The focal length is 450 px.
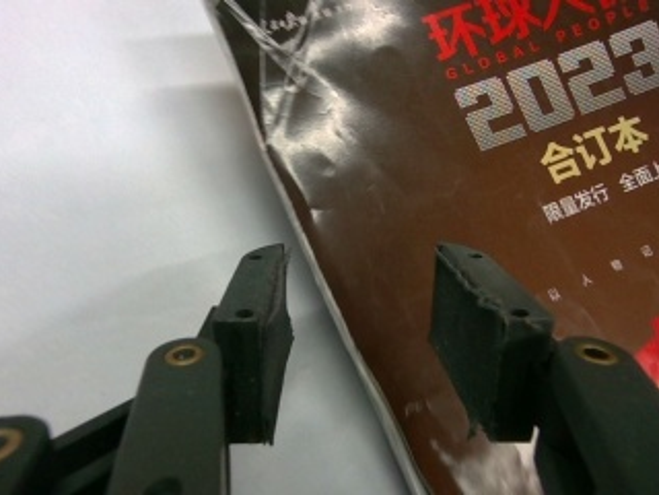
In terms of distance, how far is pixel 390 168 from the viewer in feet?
0.416

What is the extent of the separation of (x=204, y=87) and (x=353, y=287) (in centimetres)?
10.5

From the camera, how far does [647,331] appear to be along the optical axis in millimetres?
124

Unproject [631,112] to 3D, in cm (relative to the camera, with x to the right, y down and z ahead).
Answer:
(9.9, -4.4, 14.7)

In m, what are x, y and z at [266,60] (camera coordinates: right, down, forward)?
(-0.017, -0.051, 0.123)

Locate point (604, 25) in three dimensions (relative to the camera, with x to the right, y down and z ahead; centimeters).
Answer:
(9.1, -7.3, 14.7)

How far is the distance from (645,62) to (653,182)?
1.58 inches

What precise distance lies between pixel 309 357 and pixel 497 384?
0.212ft

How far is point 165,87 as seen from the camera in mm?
164

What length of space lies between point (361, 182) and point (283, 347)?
0.055 metres

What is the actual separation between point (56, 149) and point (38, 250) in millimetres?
36

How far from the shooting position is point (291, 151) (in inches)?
4.81

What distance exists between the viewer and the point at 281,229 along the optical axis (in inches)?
5.83

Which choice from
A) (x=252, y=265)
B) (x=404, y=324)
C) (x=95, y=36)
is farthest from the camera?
(x=95, y=36)

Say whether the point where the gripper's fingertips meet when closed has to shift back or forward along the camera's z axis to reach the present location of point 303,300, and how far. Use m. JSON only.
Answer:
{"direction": "forward", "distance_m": 0.021}

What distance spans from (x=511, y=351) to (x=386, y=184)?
0.220 feet

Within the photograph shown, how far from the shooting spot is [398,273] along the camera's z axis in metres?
0.118

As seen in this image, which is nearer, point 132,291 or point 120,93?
point 132,291

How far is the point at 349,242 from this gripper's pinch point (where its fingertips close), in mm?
11

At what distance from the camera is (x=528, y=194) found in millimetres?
132

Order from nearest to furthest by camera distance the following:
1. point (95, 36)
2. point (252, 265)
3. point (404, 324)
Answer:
point (252, 265) < point (404, 324) < point (95, 36)

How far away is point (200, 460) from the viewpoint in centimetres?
4.8

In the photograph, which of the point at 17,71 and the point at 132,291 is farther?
the point at 17,71

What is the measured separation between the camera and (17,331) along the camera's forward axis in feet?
0.348

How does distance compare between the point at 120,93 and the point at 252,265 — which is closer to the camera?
the point at 252,265

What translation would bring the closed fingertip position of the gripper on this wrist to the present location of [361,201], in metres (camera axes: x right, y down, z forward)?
(0.000, -0.020, 0.010)

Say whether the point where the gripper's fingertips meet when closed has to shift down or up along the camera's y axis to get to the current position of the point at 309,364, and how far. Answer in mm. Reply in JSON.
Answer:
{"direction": "down", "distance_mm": 25}
